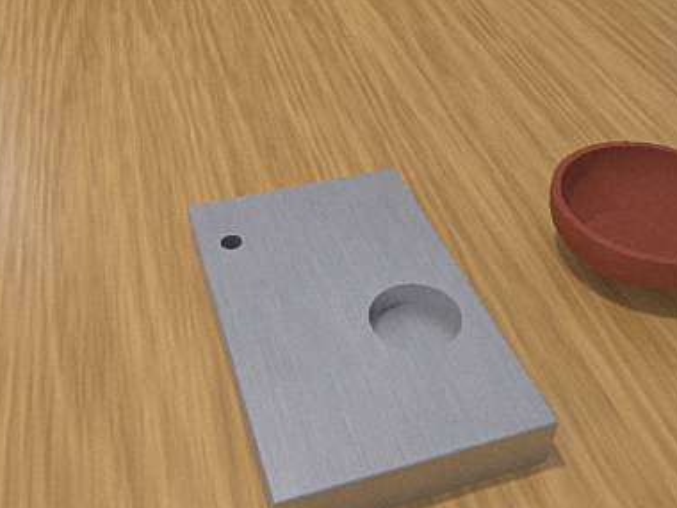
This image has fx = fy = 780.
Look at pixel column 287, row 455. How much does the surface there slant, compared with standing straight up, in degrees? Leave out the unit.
90
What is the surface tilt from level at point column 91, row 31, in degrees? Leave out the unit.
0
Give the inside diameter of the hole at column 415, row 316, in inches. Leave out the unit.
1.4
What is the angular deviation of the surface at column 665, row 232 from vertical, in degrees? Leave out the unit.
89
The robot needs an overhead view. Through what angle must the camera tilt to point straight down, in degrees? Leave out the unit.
48
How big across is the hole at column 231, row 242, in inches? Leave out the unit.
0.4
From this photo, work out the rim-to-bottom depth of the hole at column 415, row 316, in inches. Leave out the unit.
0.4
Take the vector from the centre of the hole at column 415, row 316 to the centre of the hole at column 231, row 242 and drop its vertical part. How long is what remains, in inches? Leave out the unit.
3.3
